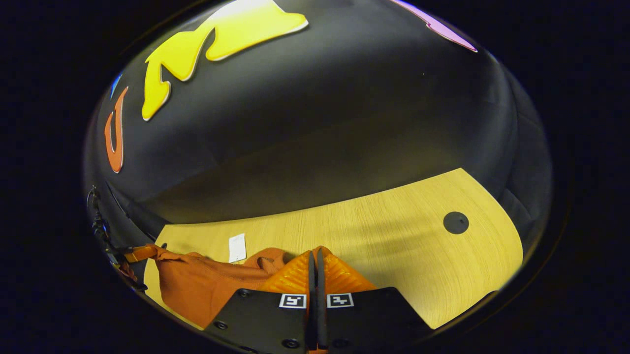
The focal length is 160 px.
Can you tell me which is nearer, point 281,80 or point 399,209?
point 281,80

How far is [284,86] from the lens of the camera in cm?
16.7

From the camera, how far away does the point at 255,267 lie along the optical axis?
0.745 feet

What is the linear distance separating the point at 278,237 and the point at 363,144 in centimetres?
25.7

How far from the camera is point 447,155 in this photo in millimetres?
252

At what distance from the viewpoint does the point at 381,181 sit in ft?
0.955

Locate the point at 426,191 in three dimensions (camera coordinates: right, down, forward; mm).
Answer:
(239, 27, 279)

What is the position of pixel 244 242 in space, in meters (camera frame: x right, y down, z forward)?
(-0.159, 0.157, 0.304)

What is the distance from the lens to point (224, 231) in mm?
355

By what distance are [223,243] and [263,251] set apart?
0.493ft

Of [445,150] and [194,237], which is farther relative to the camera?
[194,237]

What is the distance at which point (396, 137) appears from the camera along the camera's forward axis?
226mm

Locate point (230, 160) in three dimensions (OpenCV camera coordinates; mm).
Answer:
(-140, -38, 231)

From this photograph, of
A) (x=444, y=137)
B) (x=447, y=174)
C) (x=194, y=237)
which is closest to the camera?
(x=444, y=137)

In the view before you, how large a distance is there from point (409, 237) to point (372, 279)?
3.91 inches

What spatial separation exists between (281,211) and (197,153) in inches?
8.62

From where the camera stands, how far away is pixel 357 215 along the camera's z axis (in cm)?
29.4

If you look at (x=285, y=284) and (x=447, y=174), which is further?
(x=447, y=174)

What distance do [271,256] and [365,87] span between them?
1.095ft

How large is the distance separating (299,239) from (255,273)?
11.3cm

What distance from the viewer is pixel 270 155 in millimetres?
233

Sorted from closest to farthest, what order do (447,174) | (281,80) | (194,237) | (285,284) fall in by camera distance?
(285,284) < (281,80) < (447,174) < (194,237)

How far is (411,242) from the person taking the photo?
8.02 inches
